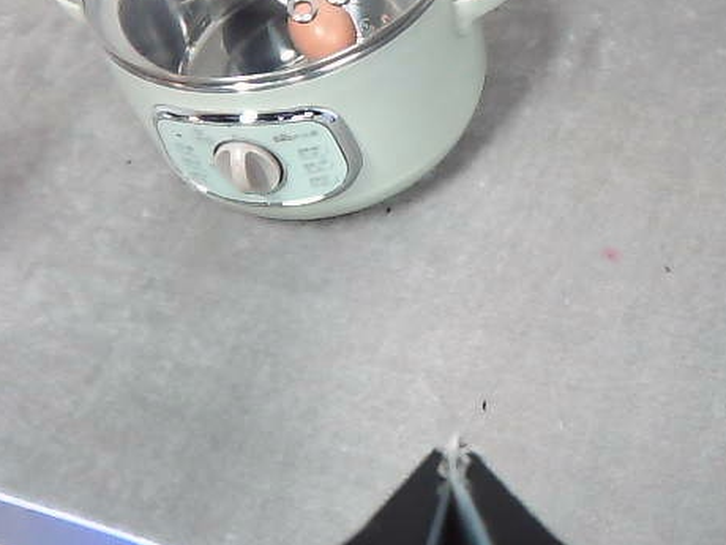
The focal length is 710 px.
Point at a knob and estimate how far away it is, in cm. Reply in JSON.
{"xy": [248, 165], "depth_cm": 40.7}
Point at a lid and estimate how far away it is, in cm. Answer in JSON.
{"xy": [188, 18], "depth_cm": 47.4}
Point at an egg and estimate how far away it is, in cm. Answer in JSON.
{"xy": [325, 33], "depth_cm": 48.4}
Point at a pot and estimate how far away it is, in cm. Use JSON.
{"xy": [300, 84], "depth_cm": 37.7}
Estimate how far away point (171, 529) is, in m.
0.413
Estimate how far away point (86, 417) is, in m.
0.452
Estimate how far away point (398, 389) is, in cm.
43.9
